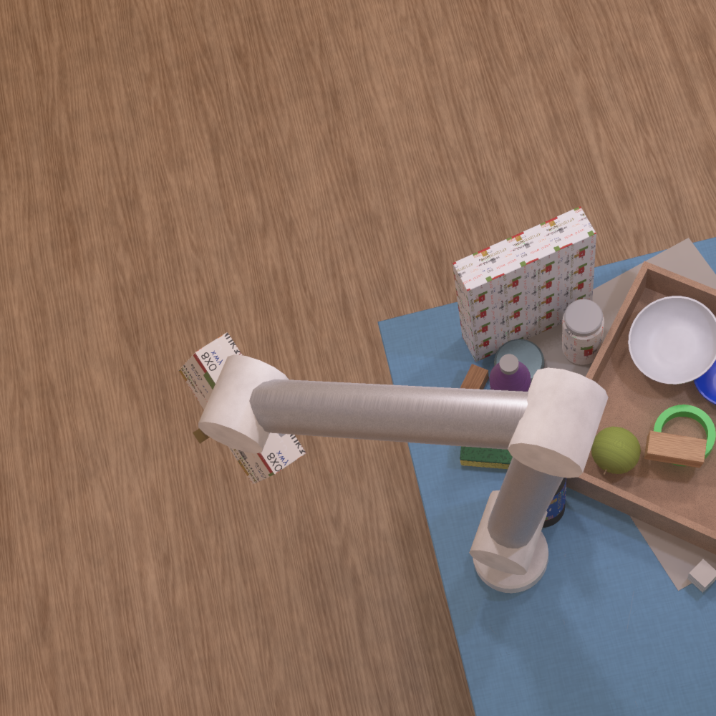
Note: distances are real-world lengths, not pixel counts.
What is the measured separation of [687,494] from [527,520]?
454 mm

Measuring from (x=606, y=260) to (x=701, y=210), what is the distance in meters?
0.251

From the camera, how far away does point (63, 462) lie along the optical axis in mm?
3306

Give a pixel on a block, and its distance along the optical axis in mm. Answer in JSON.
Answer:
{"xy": [675, 449], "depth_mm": 2351}

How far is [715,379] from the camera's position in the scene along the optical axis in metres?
2.465

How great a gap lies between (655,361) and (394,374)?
0.445m

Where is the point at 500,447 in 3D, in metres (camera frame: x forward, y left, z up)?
(1.777, -0.173, -0.108)

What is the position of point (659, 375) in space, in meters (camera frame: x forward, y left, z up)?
(2.441, -0.502, -0.029)

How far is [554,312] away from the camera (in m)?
2.492

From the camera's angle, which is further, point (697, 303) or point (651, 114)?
point (651, 114)

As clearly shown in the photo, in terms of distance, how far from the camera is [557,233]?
7.552ft

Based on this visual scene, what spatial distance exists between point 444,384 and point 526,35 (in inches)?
55.06

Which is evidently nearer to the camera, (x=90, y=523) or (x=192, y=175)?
(x=90, y=523)

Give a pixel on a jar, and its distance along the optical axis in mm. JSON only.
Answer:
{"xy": [582, 331], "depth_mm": 2394}

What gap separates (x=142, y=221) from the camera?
139.10 inches

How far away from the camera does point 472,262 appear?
2.300 metres

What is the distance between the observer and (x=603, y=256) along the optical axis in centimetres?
335.0

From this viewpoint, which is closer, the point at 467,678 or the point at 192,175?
the point at 467,678

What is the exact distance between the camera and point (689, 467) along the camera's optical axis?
2.414m
